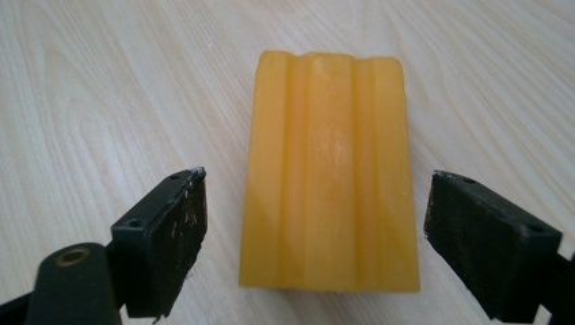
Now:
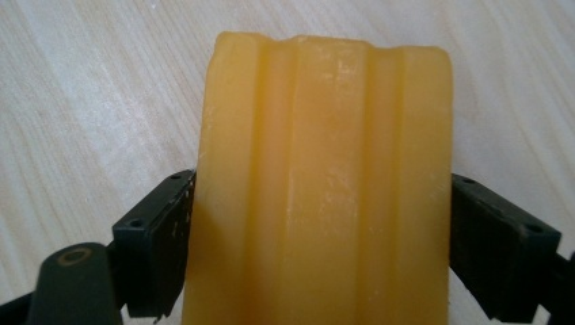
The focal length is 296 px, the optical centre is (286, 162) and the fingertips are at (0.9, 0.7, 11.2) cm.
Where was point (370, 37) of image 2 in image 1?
[353, 54]
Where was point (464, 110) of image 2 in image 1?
[419, 104]
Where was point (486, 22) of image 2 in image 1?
[427, 51]
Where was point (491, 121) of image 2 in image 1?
[438, 111]
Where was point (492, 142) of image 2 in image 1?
[441, 125]
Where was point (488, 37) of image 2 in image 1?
[430, 60]
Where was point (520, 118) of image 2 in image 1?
[457, 108]
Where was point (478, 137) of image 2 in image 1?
[430, 121]
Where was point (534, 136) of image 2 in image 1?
[468, 120]
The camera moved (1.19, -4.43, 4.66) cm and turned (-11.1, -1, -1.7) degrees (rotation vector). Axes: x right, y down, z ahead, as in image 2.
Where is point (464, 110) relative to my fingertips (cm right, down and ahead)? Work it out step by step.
In image 1: (419, 104)
Lens distortion: small
Without the rotation = (419, 104) rotated by (11.1, 1, 1.7) degrees = (436, 45)
Shift in y = 45 - 110 = -65 px
Pixels from centre = 45 - 162 = -117 px
Depth = (focal length × move down - pixels from centre × move ahead) / shift = (296 × (-4.43) - (-117) × 4.66) / (-65) = (-1311.28 - (-545.22)) / (-65) = -766.06 / (-65) = 11.8 cm
Right of the camera = (x - centre x) × depth / focal length = (464 - 286) × 11.8 / 296 = 7.1 cm
Down from the camera = (y - centre y) × depth / focal length = (110 - 162) × 11.8 / 296 = -2.1 cm
Offset = (right, down, depth) - fingertips = (7.1, -2.1, 11.8) - (0.9, 0.7, 11.2) = (6.2, -2.8, 0.6) cm
Would the fingertips close on that exact spot? no
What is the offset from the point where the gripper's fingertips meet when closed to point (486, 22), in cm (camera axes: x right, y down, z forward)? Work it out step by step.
In image 1: (427, 51)
Lens distortion: small
Without the rotation = (427, 51) rotated by (11.1, 1, 1.7) degrees = (452, -17)
Shift in y = -17 - 22 = -39 px
Pixels from centre = -17 - 162 = -179 px
Depth = (focal length × move down - pixels from centre × move ahead) / shift = (296 × (-4.43) - (-179) × 4.66) / (-39) = (-1311.28 - (-834.14)) / (-39) = -477.14 / (-39) = 12.2 cm
Right of the camera = (x - centre x) × depth / focal length = (486 - 286) × 12.2 / 296 = 8.2 cm
Down from the camera = (y - centre y) × depth / focal length = (22 - 162) × 12.2 / 296 = -5.8 cm
Offset = (right, down, depth) - fingertips = (8.2, -5.8, 12.2) - (0.9, 0.7, 11.2) = (7.3, -6.5, 1.0) cm
Would the fingertips close on that exact spot? no
